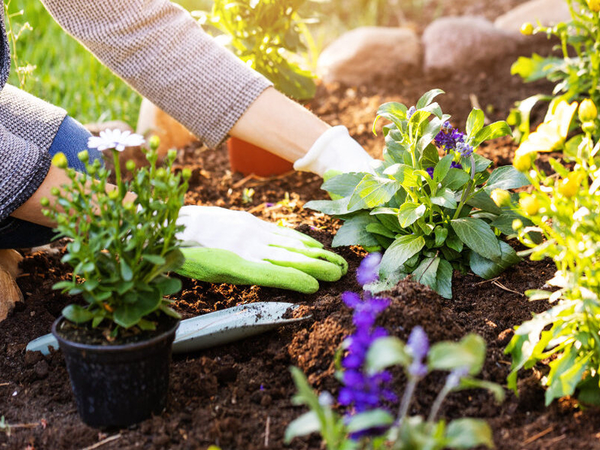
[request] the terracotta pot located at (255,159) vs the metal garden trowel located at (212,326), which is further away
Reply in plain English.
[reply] The terracotta pot, I'd say.
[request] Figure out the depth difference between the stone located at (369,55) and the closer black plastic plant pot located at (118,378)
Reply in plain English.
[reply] 89.5 cm, approximately.
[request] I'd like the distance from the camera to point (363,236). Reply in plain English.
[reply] It's 116.4 cm away.
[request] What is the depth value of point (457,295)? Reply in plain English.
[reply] Roughly 112.4 cm from the viewpoint.
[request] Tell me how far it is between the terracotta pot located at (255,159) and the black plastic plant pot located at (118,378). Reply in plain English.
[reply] Roughly 58.6 cm in a straight line.
